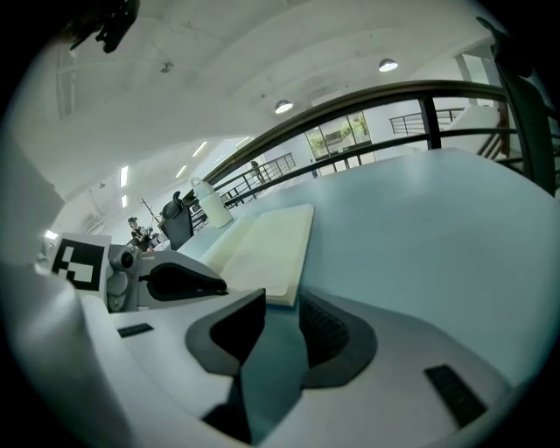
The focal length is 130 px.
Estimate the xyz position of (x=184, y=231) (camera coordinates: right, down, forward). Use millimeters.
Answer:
(-737, 39, 868)

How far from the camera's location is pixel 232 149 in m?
4.804

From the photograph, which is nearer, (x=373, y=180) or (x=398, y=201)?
(x=398, y=201)

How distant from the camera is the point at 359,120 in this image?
4.658 m

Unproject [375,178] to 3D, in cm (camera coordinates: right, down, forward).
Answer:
(23.2, -11.9, 27.5)

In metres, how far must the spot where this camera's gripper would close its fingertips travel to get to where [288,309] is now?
0.040

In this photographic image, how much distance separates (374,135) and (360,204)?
745.3 cm

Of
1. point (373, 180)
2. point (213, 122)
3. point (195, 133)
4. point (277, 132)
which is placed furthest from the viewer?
point (213, 122)

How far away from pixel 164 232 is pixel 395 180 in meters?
2.510

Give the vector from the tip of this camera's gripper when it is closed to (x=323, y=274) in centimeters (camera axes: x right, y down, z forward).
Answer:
(5.3, 0.0, 3.1)

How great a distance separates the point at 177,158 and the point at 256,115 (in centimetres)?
356.3

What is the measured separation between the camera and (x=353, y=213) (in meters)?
0.203

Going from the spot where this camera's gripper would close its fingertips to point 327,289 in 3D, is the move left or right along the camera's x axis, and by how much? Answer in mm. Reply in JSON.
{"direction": "right", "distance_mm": 53}

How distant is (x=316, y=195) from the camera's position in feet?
1.117

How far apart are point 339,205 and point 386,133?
7.596m

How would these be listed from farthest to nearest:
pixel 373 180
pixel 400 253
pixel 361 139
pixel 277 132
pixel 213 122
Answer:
1. pixel 361 139
2. pixel 213 122
3. pixel 277 132
4. pixel 373 180
5. pixel 400 253

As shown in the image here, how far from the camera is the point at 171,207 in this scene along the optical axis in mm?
900

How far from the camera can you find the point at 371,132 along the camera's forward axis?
4.672 m

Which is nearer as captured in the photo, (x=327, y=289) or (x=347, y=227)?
(x=327, y=289)

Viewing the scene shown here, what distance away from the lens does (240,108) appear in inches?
133.53

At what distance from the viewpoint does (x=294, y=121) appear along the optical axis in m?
0.466

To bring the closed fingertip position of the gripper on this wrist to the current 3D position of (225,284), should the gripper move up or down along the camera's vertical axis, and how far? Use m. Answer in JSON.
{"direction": "down", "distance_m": 0.021}

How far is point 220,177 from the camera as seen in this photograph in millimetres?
763

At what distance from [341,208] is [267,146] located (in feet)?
1.703

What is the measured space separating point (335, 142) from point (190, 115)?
6.026 metres

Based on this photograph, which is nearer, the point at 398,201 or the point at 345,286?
the point at 345,286

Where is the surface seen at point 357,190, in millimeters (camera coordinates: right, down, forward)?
(169, -80, 265)
